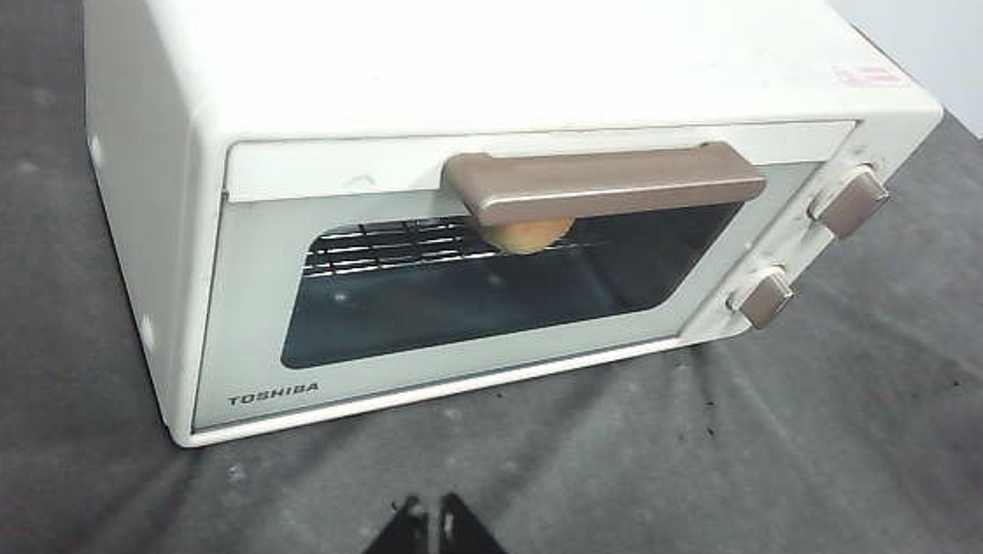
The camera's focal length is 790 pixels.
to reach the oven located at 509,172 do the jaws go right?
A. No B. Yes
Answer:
B
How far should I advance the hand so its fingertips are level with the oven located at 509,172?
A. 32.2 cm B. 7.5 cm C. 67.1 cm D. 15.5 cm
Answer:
D
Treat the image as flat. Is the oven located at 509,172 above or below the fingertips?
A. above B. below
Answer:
A
